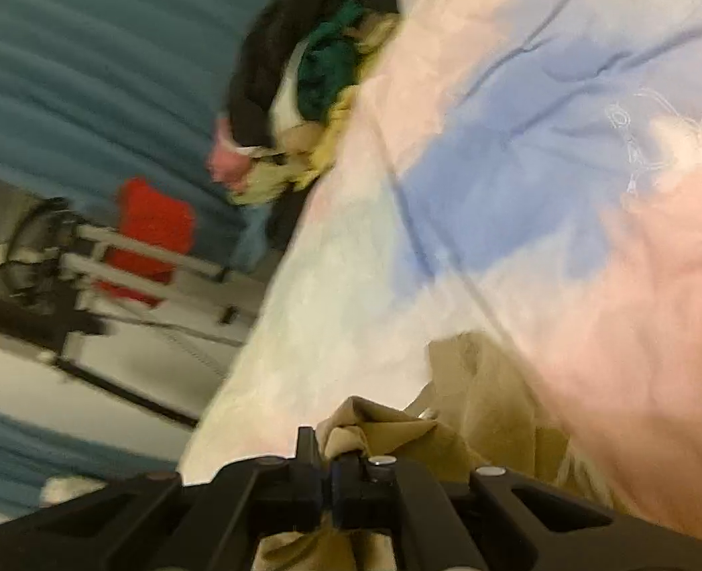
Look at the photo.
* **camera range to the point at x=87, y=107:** 131cm
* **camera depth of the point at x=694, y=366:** 18cm
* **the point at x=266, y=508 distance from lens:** 8cm
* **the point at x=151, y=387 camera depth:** 178cm
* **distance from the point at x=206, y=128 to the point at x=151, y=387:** 99cm
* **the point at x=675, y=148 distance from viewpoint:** 22cm
